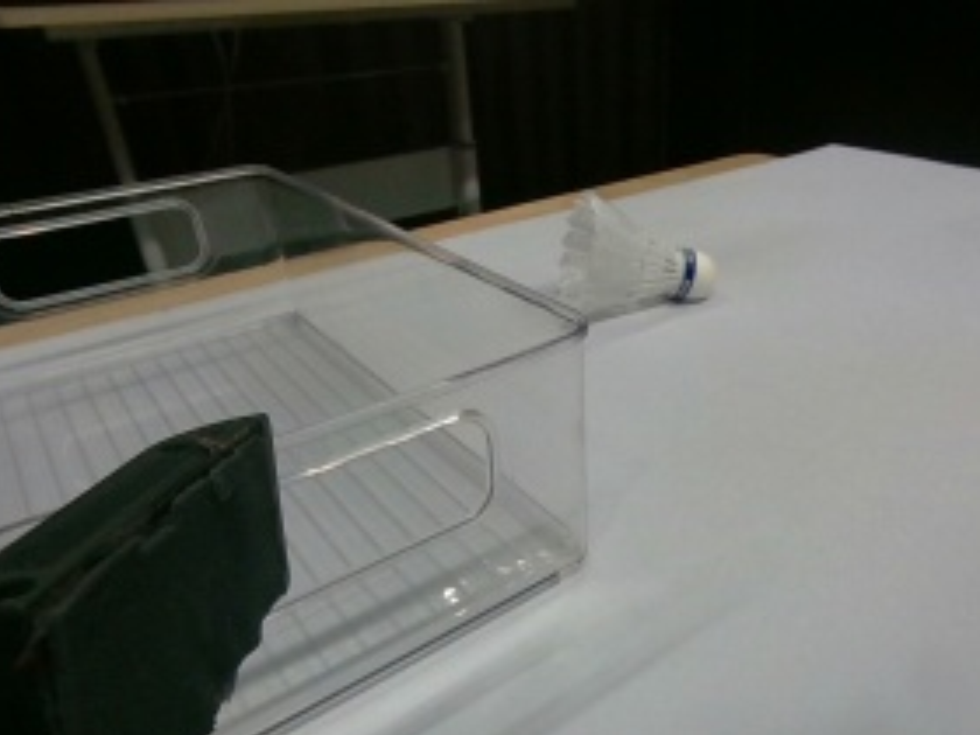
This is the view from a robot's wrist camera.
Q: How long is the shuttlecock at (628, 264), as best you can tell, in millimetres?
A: 70
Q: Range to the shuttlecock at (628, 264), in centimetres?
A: 37.6
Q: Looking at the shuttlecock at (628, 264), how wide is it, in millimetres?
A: 47
